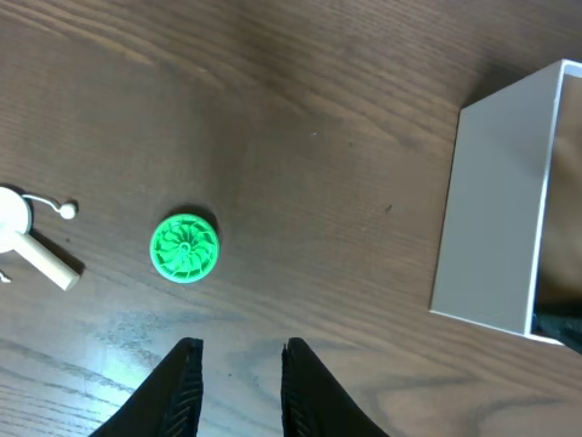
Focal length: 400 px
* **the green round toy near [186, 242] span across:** 5.1 cm
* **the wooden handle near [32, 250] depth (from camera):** 29.3 cm
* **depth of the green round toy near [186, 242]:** 29.7 cm
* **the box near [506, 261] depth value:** 26.5 cm
